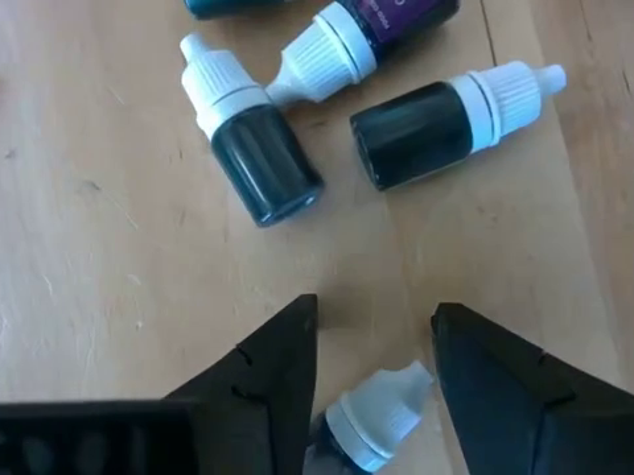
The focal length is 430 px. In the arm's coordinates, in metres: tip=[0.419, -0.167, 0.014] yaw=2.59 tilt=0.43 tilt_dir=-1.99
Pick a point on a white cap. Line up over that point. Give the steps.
White cap: at (379, 412)
Going straight down, the gripper lands at: (379, 316)
Gap right in the picture ≈ 0.000 m
Gap up in the picture ≈ -0.021 m
Picture right, in the arm's axes = (cos(yaw), sin(yaw)) = (cos(2.59), sin(2.59)) = (-0.852, 0.524)
Picture up, in the arm's axes = (-sin(yaw), cos(yaw)) = (-0.524, -0.852)
Move = gap right × picture right + gap up × picture up = 0.000 × (-0.852, 0.524) + (-0.021) × (-0.524, -0.852) = (0.011, 0.018) m
Goal = tip + move = (0.419, -0.167) + (0.011, 0.018) = (0.430, -0.149) m
Length of the move = √(0.011² + 0.018²) = 0.021 m
Lined up already (within 0.02 m)? 0.021 ≥ 0.02, so no
